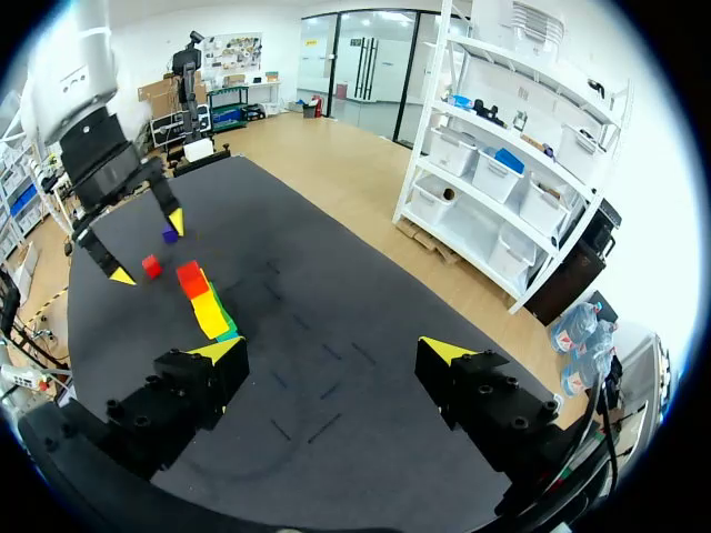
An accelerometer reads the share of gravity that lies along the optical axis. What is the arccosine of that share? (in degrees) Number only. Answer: 42
